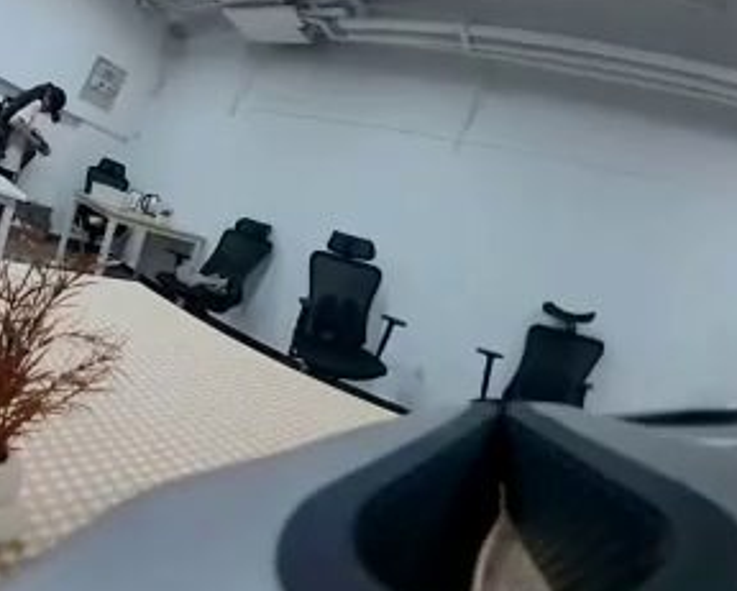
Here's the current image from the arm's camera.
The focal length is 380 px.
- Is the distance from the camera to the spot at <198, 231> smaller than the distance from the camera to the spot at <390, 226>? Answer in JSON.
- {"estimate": false}
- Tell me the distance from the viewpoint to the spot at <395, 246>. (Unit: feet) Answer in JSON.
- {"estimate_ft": 9.3}
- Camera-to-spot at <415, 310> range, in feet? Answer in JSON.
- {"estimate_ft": 9.0}
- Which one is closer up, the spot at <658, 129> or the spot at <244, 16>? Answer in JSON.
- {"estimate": "spot at <658, 129>"}
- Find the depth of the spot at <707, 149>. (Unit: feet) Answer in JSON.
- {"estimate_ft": 6.0}
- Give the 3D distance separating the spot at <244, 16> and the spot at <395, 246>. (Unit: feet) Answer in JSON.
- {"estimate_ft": 8.8}
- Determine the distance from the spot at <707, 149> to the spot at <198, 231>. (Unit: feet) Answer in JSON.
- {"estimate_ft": 14.5}
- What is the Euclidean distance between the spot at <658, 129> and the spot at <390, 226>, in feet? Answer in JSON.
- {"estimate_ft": 7.0}
